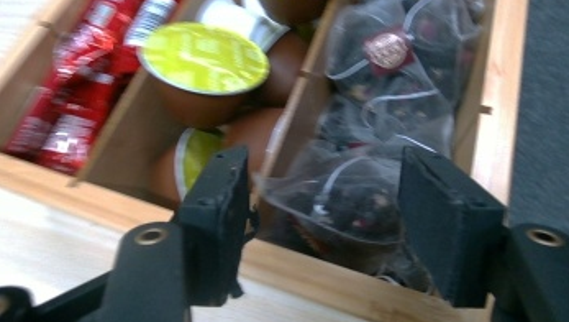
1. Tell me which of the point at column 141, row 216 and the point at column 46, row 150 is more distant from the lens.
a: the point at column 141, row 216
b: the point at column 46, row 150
b
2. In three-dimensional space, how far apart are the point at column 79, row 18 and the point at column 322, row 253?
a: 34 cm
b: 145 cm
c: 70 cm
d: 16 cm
d
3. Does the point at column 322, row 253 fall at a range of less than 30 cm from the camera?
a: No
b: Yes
b
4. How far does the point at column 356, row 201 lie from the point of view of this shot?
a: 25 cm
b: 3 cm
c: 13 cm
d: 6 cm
c
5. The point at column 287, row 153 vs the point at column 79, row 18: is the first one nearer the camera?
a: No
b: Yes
b
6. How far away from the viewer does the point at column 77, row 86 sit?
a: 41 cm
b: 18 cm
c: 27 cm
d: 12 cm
b
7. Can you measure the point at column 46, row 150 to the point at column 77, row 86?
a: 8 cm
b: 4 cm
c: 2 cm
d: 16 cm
b
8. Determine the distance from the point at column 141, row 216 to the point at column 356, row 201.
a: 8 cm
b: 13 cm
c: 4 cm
a
